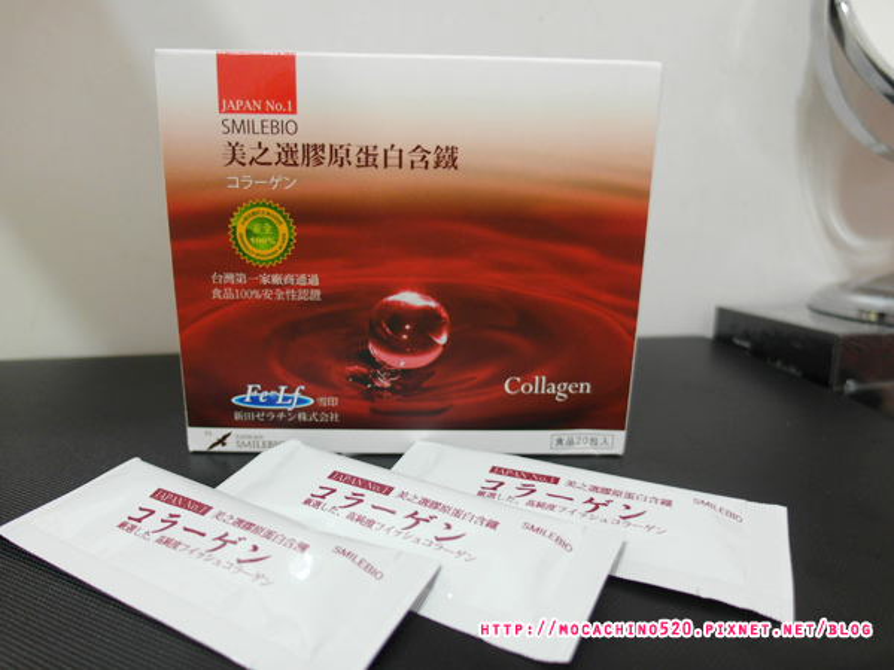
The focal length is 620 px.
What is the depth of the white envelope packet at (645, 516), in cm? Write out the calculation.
Opposite edges: (393, 465), (792, 576)
Physical size ≈ 11.9 cm
Size in the image = √((792 - 393)² + (576 - 465)²) = 414 px
Depth = focal length × physical size / size in the image = 620 × 11.9 / 414 = 17.8 cm
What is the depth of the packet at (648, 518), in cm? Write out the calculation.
Opposite edges: (392, 468), (794, 578)
Physical size ≈ 11.9 cm
Size in the image = √((794 - 392)² + (578 - 468)²) = 417 px
Depth = focal length × physical size / size in the image = 620 × 11.9 / 417 = 17.7 cm
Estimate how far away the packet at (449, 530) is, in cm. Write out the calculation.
Opposite edges: (219, 489), (598, 596)
Physical size ≈ 10.7 cm
Size in the image = √((598 - 219)² + (596 - 489)²) = 394 px
Depth = focal length × physical size / size in the image = 620 × 10.7 / 394 = 16.8 cm
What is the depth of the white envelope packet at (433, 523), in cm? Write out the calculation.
Opposite edges: (217, 488), (597, 598)
Physical size ≈ 10.7 cm
Size in the image = √((597 - 217)² + (598 - 488)²) = 396 px
Depth = focal length × physical size / size in the image = 620 × 10.7 / 396 = 16.8 cm
